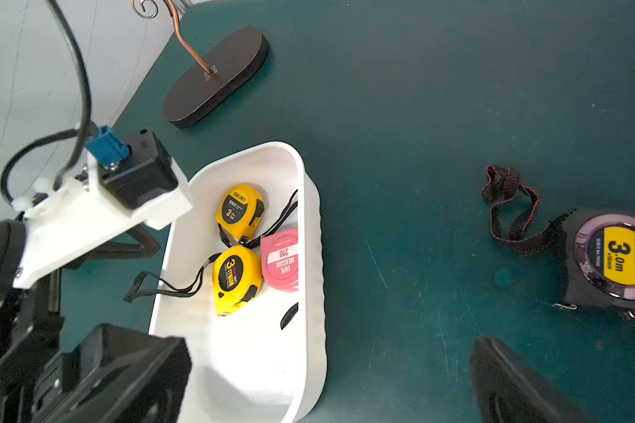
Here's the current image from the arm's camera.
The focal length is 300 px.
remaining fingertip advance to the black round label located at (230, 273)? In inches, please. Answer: 7.6 inches
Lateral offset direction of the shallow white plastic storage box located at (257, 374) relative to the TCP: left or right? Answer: Left
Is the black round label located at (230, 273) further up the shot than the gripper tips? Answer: Yes
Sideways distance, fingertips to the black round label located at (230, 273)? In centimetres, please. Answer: 9.9 centimetres to the left
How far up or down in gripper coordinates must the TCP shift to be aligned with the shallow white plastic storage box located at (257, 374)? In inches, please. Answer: 7.6 inches down
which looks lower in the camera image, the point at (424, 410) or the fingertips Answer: The point at (424, 410)
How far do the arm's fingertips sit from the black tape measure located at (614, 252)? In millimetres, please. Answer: 216 millimetres
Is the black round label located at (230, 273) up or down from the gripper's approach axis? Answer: Down
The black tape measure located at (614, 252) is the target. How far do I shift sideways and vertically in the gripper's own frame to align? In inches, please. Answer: 7.5 inches to the right, 1.4 inches down
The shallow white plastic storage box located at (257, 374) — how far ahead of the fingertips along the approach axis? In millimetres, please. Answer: 122 millimetres
